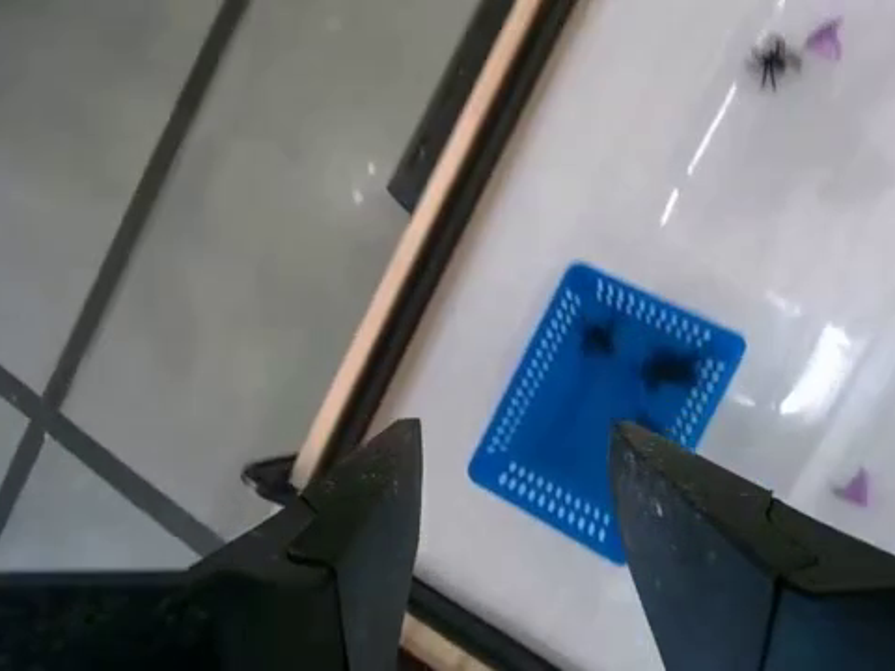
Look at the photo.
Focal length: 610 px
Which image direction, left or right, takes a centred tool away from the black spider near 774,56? left
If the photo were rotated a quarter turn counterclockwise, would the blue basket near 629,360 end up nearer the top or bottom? top
